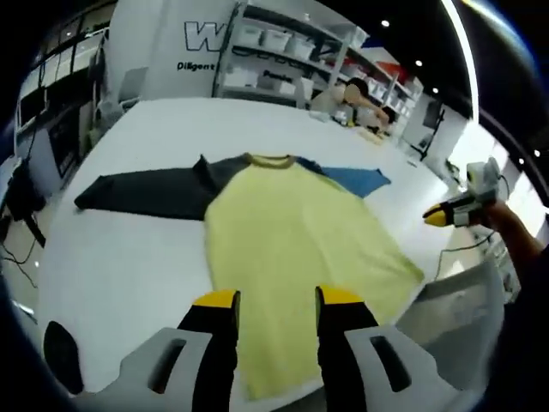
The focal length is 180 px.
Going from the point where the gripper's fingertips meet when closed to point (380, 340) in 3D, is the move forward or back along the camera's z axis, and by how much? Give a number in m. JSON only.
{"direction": "back", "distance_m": 0.073}

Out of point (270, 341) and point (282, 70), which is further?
point (282, 70)

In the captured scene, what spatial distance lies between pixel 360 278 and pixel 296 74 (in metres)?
3.11

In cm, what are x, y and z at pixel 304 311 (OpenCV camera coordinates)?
(3.1, 12.8, 19.2)

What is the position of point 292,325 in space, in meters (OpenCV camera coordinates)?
(0.017, 0.137, 0.175)

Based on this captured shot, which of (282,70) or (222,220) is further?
(282,70)

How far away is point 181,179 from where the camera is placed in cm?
30.1

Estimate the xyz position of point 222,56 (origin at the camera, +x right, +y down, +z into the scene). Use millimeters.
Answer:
(-737, -1978, 1734)

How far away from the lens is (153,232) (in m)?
0.21

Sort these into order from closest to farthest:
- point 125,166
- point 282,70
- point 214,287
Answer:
point 214,287 → point 125,166 → point 282,70

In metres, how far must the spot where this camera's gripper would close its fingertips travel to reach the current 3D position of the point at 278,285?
0.10

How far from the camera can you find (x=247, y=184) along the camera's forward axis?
1.103 ft

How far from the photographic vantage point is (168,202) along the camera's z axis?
255mm

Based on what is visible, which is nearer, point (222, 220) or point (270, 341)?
point (270, 341)

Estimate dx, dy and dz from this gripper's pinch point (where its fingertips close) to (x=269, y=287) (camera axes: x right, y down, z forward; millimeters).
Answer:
(-8, 49, 80)

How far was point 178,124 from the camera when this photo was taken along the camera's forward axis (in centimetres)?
49.0

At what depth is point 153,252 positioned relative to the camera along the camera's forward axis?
0.19 metres

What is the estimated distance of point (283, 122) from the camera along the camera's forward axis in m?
0.75

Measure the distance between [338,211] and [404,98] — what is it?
5.23 metres

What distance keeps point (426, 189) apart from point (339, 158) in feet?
2.08

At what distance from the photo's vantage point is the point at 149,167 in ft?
1.00

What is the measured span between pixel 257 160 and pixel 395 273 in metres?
0.37

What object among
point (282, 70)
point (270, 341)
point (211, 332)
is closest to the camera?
point (211, 332)

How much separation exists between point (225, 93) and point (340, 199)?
8.083ft

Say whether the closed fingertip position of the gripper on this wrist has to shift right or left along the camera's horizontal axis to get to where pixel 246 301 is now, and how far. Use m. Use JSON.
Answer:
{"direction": "left", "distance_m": 0.033}

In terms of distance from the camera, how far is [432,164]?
2.37 meters

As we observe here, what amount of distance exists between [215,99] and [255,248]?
0.92m
